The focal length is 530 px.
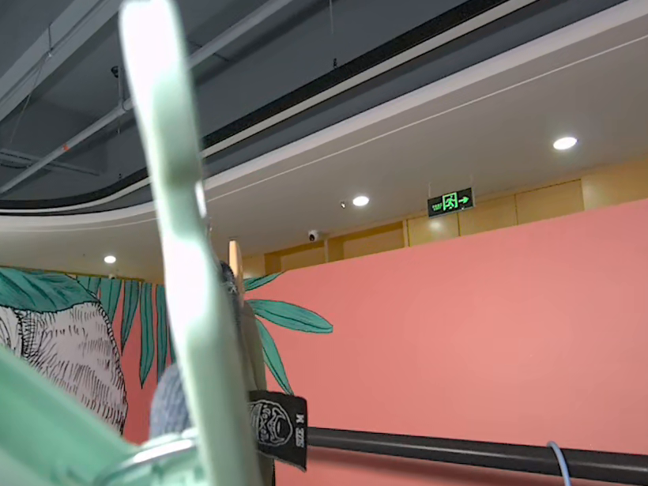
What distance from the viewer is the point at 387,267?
2.950 feet

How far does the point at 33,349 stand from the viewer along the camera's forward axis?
807mm

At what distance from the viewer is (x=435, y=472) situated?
80.7 cm

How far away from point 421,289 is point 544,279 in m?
0.16

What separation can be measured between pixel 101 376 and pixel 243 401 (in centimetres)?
96.4

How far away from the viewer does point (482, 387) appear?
0.79 m

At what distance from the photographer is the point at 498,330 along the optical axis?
793mm

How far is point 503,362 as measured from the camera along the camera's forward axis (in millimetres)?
784

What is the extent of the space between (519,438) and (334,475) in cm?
29.8

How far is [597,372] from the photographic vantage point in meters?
0.72

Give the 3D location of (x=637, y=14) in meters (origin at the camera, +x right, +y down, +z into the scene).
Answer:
(0.946, -0.657, 2.009)

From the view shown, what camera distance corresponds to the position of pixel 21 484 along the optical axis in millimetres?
57

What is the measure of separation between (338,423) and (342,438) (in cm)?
39.5

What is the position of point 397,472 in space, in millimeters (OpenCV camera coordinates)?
(107, 333, 838)

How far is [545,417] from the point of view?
74.6cm

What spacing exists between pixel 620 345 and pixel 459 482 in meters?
0.26

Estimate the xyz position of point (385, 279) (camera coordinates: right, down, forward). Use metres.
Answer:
(0.089, 0.059, 0.898)
